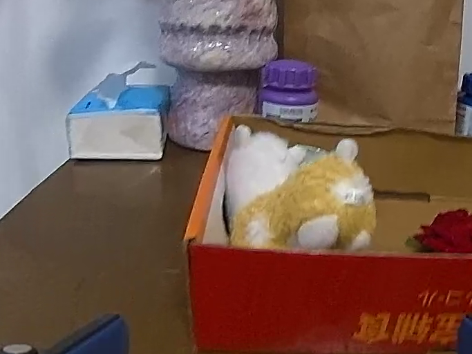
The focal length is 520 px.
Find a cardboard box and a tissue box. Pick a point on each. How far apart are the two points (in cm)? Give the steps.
Cardboard box: pixel (383, 298), depth ≈ 25.2 cm
Tissue box: pixel (118, 120), depth ≈ 50.2 cm
Gap across the image ≈ 25.6 cm
Depth gap = 50.2 - 25.2 = 25.0 cm
Total distance = √(gap across the image² + depth gap²) = √(25.6² + 25.0²) = 35.8 cm
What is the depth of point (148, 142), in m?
0.517
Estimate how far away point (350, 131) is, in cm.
45.0
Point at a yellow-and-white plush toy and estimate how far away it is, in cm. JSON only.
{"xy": [322, 201], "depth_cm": 26.6}
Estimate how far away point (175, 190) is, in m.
0.460
